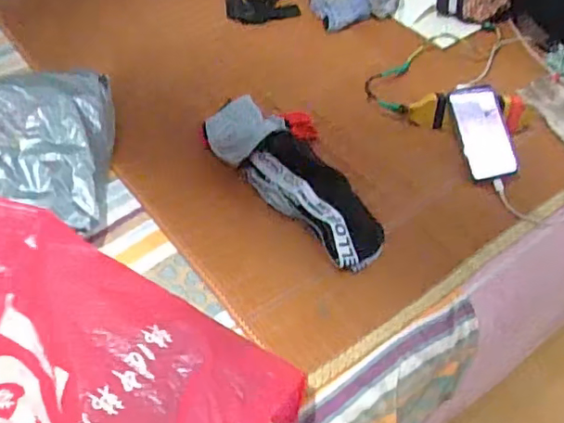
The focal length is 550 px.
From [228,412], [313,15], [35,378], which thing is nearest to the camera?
[228,412]

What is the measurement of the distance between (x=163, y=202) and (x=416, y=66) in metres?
0.630

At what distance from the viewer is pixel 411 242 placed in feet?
2.902

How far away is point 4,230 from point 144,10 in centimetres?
109.6

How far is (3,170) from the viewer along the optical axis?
0.837 metres

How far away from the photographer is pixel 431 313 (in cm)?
82.2

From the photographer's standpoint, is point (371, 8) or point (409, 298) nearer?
point (409, 298)

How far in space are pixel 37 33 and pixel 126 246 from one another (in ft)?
3.692

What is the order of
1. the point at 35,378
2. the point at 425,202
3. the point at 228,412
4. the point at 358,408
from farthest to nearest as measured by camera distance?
the point at 425,202 > the point at 358,408 > the point at 35,378 > the point at 228,412

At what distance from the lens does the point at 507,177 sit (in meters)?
0.999

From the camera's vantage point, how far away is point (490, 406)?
1944 millimetres

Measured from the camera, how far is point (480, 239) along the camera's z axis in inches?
36.30

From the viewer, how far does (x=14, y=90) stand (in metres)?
0.880

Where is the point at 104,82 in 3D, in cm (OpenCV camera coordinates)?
(-33.6, -24.4, 102.1)

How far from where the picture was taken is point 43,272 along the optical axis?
22.39 inches

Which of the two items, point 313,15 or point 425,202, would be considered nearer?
point 425,202

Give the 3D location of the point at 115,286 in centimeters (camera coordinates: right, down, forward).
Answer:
(-17.4, 7.8, 55.9)

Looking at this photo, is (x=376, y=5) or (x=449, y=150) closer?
(x=449, y=150)

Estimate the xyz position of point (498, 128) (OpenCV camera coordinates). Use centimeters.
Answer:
(38.4, -14.7, 103.6)

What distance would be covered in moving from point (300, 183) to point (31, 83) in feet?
1.613

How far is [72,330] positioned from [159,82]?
1.113 metres

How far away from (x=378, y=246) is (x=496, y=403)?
137.0cm

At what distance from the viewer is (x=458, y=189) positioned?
0.970 m
